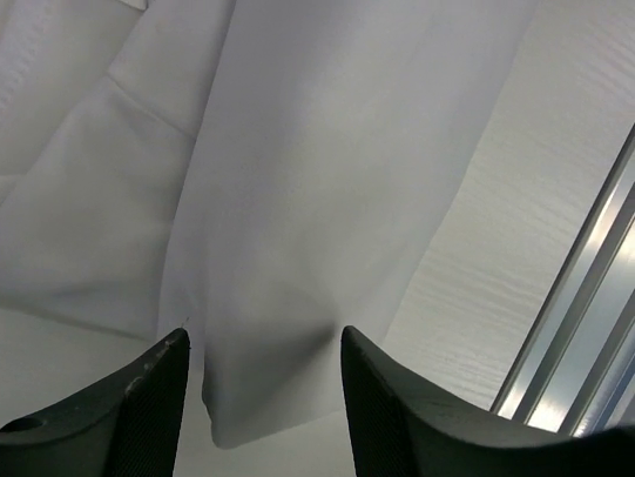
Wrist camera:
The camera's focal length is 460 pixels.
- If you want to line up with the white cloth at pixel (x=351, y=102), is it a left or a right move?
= right
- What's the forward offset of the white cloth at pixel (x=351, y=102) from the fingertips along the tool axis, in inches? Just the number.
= 1.2
